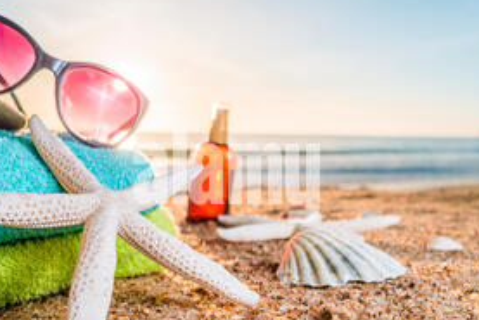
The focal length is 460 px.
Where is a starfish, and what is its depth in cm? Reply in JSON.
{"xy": [95, 230], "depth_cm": 21.9}
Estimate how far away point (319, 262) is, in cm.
28.2
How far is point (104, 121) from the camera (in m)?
0.295
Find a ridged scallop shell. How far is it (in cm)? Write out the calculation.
Pixel: (334, 260)
Edges: (282, 256), (405, 268)
Span in pixels = √((405 − 282)² + (268 − 256)²) = 124 px
Real span ≈ 7.6 cm
Distance from the camera = focal length × real span ÷ span in pixels = 460 × 7.6 ÷ 124 = 28.2 cm
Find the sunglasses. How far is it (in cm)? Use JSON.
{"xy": [19, 61], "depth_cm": 27.6}
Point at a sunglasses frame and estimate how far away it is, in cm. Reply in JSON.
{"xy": [38, 66], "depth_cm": 27.9}
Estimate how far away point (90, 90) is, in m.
0.293
